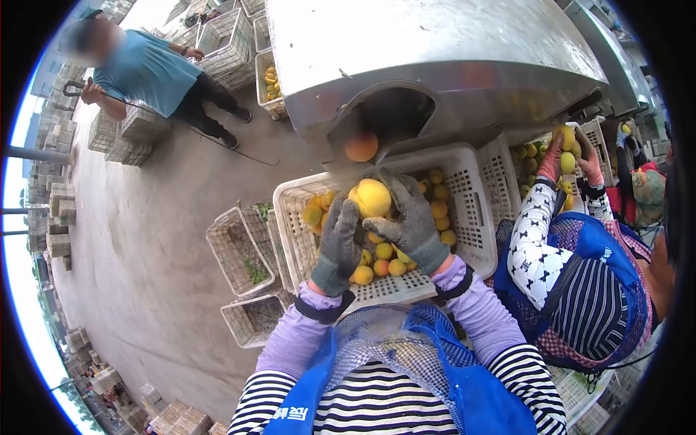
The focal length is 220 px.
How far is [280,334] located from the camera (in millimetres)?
323

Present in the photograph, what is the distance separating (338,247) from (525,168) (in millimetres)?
914

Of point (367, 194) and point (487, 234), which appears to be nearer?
point (367, 194)

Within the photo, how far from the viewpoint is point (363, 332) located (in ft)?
1.18

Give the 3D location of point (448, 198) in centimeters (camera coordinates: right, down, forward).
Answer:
(35.9, -5.9, 69.3)

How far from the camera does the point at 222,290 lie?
1683mm

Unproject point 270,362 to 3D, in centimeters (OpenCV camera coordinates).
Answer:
(-11.9, 24.2, 29.4)

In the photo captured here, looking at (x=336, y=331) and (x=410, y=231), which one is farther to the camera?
(x=336, y=331)

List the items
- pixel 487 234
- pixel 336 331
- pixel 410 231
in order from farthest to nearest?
pixel 487 234
pixel 336 331
pixel 410 231

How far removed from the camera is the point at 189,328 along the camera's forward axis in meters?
1.69

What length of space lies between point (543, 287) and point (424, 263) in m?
0.24

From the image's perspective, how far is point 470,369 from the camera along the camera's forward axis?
20.0 cm

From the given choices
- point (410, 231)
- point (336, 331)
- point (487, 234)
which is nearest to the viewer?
point (410, 231)

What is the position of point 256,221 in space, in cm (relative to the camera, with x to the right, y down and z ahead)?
(-60.0, 4.3, 146.8)

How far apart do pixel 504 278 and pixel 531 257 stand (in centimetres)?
13.6

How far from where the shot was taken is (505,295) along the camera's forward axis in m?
0.40

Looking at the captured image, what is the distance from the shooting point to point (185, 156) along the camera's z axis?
5.196 ft

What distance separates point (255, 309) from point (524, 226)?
1.84 metres

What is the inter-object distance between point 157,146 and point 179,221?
86.9 centimetres

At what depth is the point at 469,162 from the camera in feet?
1.65

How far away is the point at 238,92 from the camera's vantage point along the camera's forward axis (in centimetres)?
150.3

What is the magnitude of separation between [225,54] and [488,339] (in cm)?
190.3
